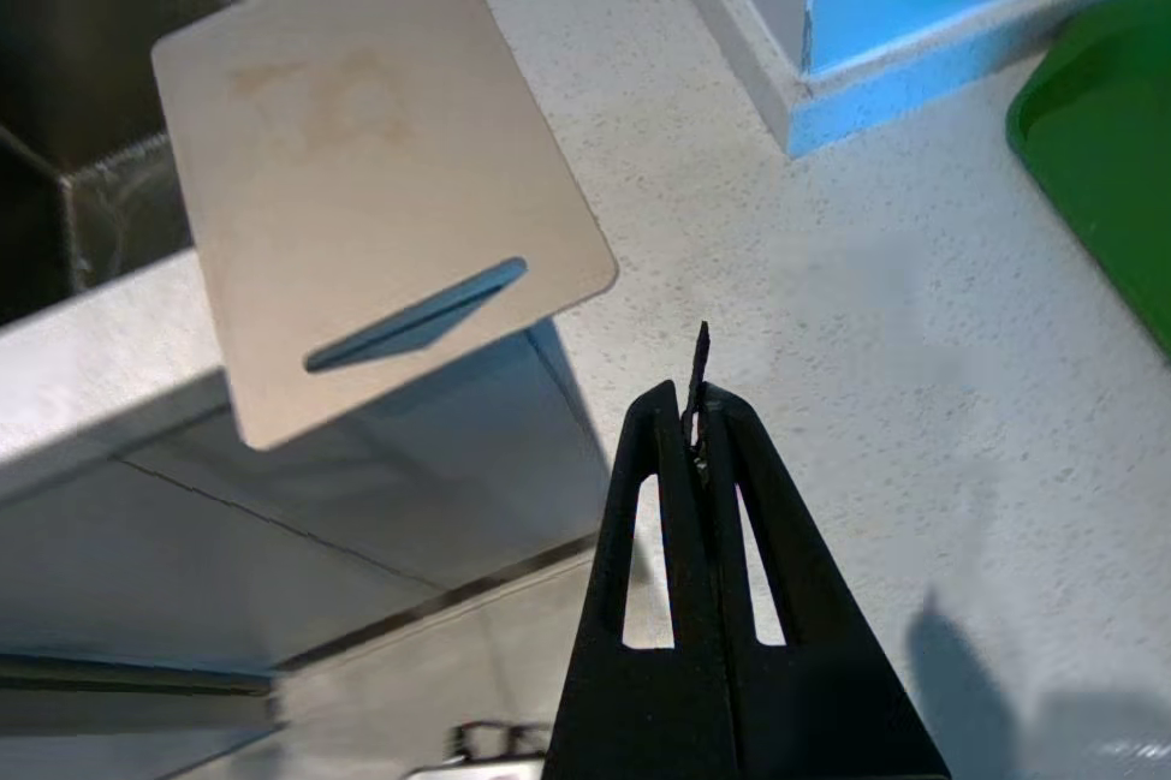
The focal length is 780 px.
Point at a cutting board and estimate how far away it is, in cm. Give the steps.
Location: (399, 236)
Endpoints: (198, 252), (531, 94)
Span in the image = √((531 − 198)² + (252 − 94)²) = 369 px
Actual span ≈ 24.8 cm
Depth = focal length × actual span / span in the image = 780 × 24.8 / 369 = 52.4 cm
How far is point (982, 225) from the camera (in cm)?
44.0
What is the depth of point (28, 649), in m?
0.808
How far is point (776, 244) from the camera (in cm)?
45.7
